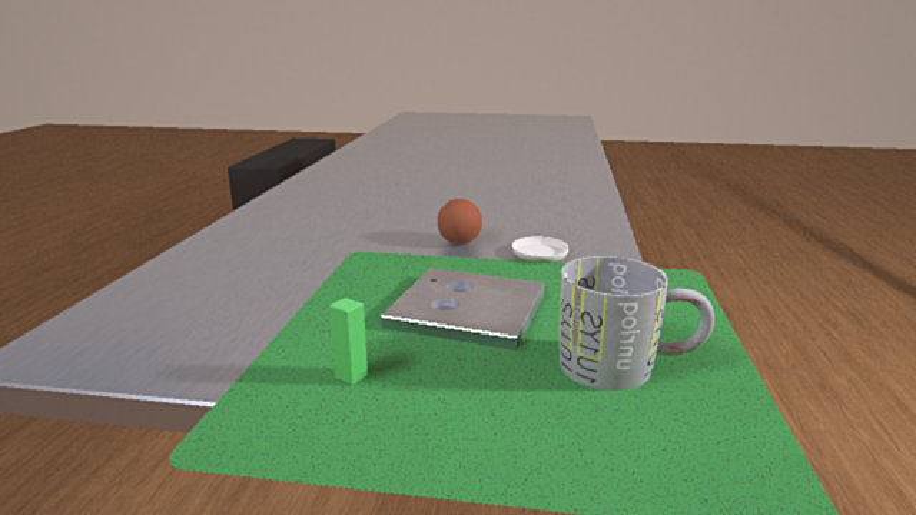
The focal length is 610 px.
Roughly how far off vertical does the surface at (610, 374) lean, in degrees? 5
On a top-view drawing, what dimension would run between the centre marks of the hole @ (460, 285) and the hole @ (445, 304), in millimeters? 45
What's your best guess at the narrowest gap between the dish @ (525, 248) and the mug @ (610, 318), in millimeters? 183
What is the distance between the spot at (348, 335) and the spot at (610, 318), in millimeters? 192
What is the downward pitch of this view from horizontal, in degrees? 21
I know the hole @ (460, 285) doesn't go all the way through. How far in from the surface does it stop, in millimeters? 10
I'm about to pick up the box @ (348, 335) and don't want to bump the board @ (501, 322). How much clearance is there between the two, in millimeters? 71
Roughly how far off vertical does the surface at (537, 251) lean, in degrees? 85
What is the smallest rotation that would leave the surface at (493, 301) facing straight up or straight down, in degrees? 0
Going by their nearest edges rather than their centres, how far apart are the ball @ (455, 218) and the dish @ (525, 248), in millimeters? 45
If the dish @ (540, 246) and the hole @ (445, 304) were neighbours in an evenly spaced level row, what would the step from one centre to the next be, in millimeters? 198
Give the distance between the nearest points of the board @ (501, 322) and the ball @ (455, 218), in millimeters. 90
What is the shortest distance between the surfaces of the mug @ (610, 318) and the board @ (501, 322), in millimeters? 37
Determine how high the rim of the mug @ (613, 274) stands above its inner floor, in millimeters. 74
